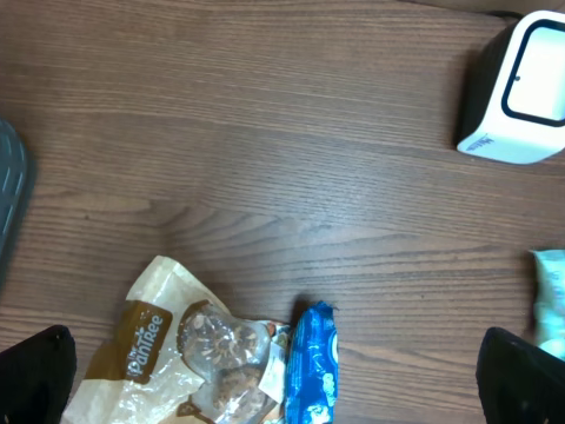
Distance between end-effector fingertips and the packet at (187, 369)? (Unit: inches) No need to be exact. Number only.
11
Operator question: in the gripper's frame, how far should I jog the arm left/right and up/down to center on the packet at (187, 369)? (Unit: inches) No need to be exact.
3 left, then 8 down
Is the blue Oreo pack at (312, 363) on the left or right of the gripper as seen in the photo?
right
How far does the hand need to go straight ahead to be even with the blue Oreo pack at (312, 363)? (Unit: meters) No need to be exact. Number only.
0.18
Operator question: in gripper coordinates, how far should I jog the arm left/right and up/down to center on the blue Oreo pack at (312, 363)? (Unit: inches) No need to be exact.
1 right, then 8 down
